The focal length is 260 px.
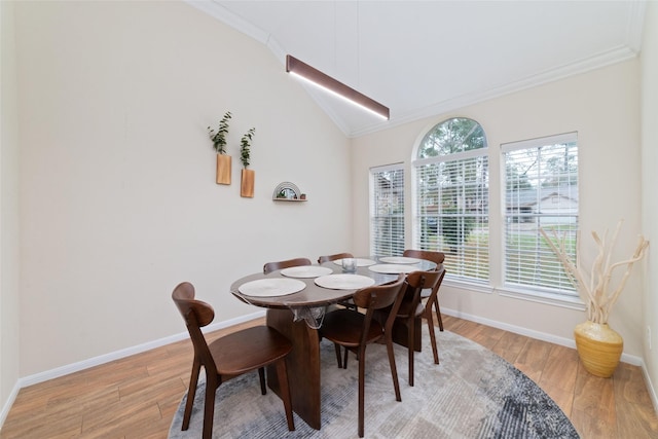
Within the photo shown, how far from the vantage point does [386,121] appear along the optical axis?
4098mm

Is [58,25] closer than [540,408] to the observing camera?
No

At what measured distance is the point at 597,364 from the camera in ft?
6.82

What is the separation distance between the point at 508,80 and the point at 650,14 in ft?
3.65

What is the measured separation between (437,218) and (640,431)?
2.54 m

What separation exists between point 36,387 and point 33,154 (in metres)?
1.83

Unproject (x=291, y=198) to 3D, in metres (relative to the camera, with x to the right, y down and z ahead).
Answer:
(-0.53, -0.29, 3.73)

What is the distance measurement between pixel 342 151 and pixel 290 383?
3.71 meters

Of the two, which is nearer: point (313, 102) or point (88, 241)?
point (88, 241)

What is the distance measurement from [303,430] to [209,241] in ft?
7.16

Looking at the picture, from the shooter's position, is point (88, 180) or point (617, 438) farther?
point (88, 180)

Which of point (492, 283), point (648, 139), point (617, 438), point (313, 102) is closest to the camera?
point (617, 438)

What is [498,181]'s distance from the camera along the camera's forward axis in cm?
309

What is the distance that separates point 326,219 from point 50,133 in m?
3.19

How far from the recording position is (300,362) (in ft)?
5.48

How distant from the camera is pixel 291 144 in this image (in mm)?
3855

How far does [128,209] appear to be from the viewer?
2.54 meters

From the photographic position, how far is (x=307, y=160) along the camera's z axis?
4.07m

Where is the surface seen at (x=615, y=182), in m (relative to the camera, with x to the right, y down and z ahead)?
(2.60, -0.34, 2.39)

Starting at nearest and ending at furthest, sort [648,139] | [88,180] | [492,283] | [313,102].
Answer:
[648,139], [88,180], [492,283], [313,102]

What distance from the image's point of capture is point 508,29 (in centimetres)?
253

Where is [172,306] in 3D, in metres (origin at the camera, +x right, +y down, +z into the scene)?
(-1.65, 0.92, 2.78)

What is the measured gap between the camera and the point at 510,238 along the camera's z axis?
307cm
